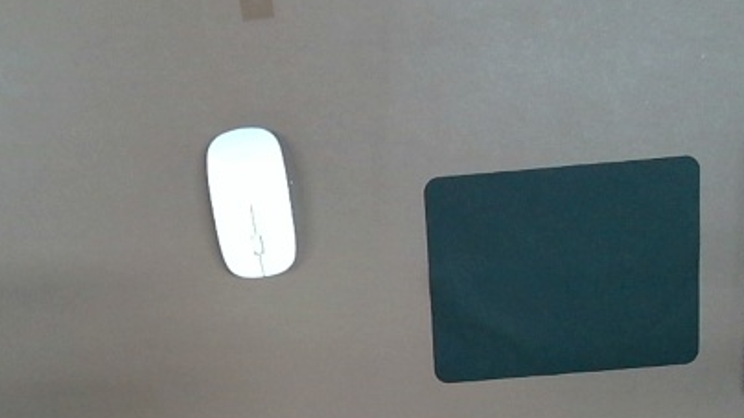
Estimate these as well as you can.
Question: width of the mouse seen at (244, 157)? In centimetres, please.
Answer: 5.9 cm

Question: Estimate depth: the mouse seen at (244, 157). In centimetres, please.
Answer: 53.1 cm

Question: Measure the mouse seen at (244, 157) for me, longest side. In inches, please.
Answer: 4.5 in

